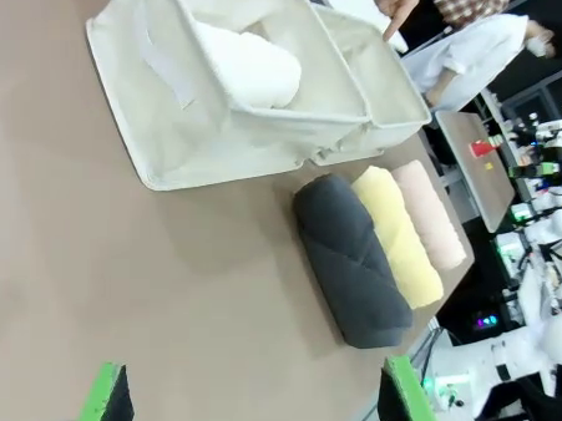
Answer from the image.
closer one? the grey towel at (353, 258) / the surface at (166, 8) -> the surface at (166, 8)
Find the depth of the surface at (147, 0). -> roughly 39.0 cm
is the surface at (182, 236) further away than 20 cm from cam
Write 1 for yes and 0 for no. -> 1
